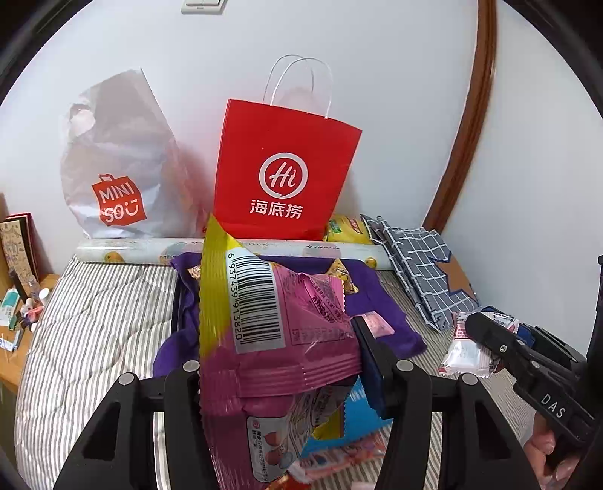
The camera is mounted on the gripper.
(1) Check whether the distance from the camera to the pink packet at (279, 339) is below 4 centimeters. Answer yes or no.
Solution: No.
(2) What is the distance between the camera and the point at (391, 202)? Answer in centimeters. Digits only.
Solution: 64
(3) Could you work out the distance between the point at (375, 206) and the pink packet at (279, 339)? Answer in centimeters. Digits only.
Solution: 63
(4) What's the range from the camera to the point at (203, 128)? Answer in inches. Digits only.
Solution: 15
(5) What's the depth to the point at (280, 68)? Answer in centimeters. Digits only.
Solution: 34
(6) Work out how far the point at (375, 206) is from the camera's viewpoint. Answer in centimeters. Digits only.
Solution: 63
